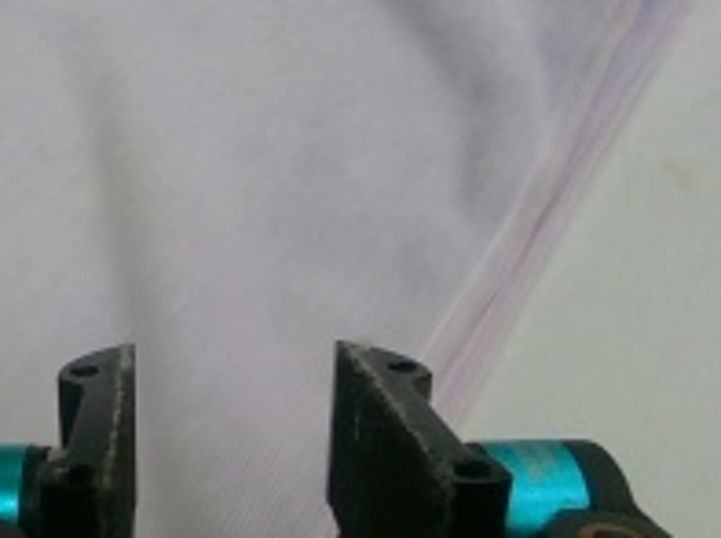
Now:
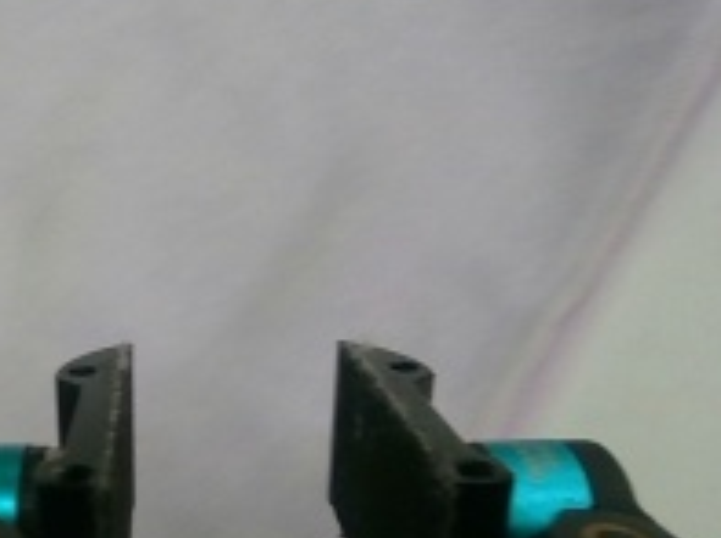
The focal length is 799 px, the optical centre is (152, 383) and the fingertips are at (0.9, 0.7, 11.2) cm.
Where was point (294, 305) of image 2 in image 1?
[274, 298]
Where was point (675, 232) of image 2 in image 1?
[616, 193]
